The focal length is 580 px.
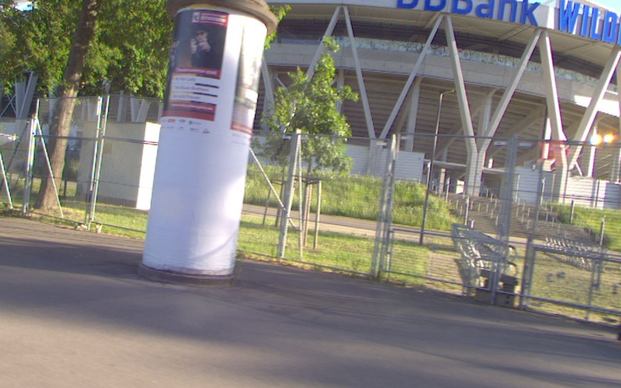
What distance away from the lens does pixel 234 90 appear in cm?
813

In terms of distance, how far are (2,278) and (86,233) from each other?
6.40 meters

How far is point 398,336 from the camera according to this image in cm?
666

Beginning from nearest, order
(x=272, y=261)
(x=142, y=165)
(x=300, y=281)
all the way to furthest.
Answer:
(x=300, y=281), (x=272, y=261), (x=142, y=165)

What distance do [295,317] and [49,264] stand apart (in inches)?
155

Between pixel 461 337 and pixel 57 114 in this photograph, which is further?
pixel 57 114

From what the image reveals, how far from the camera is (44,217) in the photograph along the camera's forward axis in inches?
603

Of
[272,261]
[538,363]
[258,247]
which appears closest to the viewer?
[538,363]

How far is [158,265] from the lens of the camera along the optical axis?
7983 millimetres

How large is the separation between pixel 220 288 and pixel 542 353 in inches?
159

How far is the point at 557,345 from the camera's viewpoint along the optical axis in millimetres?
7466

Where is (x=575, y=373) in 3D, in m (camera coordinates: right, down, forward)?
(2.58, 1.71, 6.05)

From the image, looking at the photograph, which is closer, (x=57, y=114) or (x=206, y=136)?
(x=206, y=136)

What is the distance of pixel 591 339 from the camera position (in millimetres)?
8295

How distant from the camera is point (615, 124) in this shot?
83291 millimetres

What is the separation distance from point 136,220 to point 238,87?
37.5 ft

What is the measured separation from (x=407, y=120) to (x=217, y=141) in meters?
68.6

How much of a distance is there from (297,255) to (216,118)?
590cm

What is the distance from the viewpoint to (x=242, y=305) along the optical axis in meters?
7.19

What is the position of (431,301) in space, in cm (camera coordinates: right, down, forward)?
(189, 166, 954)

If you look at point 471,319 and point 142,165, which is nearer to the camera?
point 471,319

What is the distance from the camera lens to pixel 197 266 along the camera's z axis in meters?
7.98

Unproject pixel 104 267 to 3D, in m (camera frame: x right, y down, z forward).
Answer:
(-3.14, 1.07, 8.55)
